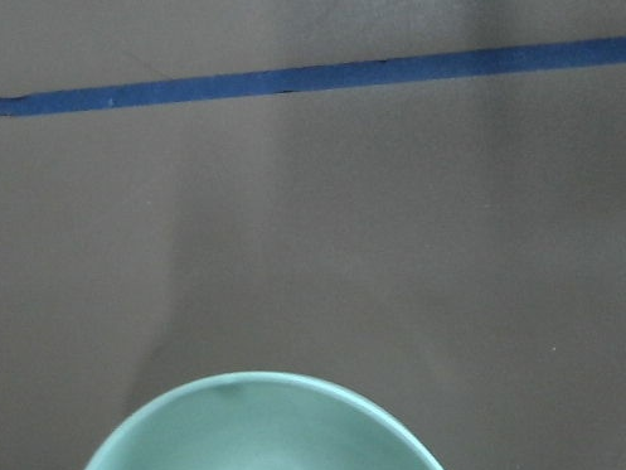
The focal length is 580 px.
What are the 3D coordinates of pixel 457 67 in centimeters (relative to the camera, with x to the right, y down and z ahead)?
(5.7, -6.6, 22.7)

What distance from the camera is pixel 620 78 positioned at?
0.217 m

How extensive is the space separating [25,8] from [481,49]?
0.201 meters

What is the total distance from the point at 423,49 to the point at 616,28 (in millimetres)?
72

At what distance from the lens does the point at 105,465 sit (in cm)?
19.1

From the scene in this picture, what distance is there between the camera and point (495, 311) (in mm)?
223

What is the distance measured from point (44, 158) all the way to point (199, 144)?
0.237 ft

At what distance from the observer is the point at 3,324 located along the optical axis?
0.851 ft

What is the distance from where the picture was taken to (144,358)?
24.8 centimetres

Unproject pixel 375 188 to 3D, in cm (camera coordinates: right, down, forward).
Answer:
(2.5, -1.9, 23.2)

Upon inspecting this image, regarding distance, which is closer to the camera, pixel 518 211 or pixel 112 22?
pixel 518 211

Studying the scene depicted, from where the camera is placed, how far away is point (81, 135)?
0.255m

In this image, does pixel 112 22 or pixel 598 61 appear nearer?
pixel 598 61

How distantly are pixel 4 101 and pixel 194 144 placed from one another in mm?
93

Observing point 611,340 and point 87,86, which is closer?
point 611,340

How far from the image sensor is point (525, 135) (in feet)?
0.729

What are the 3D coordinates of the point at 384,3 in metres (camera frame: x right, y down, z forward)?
(0.029, -0.094, 0.233)

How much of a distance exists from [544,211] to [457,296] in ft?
0.151

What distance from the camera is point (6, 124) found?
0.857 feet

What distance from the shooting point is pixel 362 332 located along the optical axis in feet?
0.760
